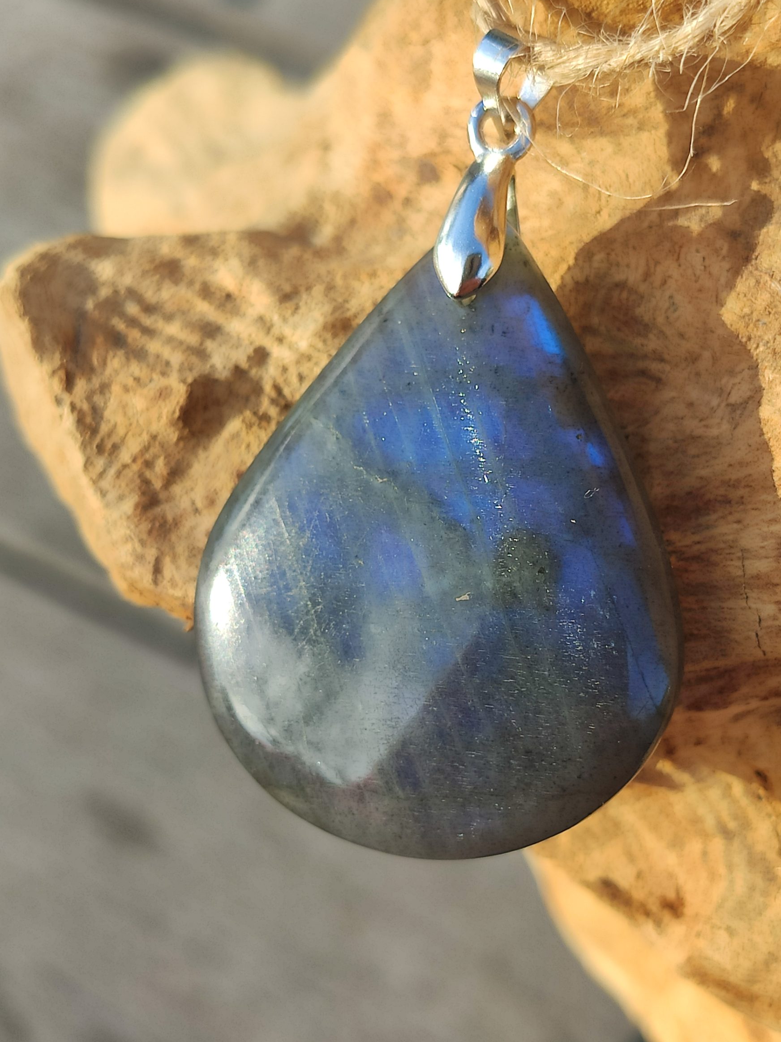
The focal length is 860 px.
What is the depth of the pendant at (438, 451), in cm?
7.1
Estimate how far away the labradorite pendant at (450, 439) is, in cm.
7.1
